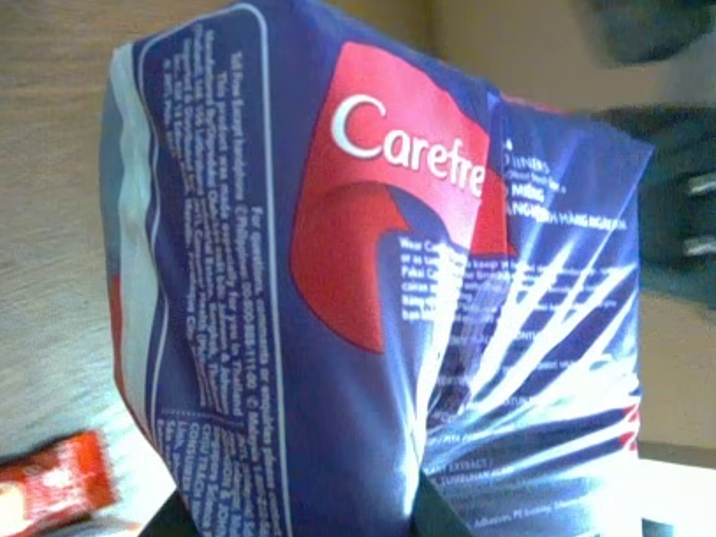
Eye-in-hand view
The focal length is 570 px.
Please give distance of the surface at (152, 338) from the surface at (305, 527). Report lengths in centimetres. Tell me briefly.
About 3.2 cm.
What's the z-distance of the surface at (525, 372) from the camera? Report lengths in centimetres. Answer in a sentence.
Its depth is about 11.2 cm.
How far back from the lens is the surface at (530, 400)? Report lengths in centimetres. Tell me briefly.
Approximately 11.4 cm.
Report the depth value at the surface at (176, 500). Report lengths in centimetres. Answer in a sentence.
It's about 7.2 cm away.
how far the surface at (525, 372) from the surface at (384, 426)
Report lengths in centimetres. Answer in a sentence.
That's roughly 5.2 cm.
